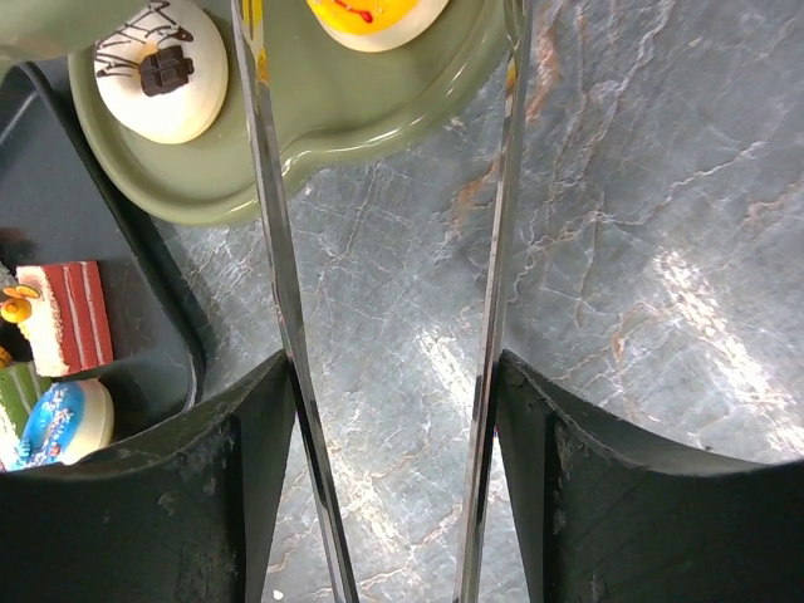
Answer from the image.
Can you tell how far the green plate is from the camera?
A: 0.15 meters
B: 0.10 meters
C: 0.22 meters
C
